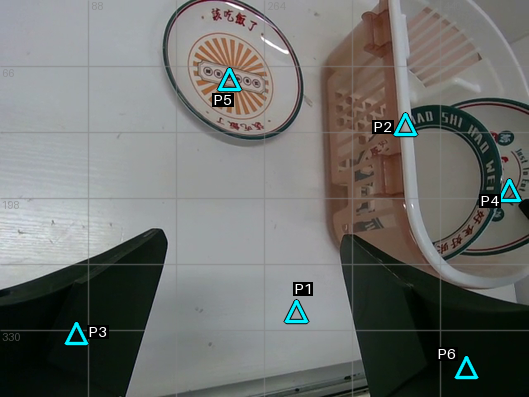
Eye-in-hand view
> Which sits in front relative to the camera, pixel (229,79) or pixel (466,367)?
pixel (466,367)
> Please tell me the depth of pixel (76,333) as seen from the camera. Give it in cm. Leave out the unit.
8.2
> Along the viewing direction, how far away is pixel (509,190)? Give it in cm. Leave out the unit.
38.5
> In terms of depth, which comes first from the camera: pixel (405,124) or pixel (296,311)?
pixel (405,124)
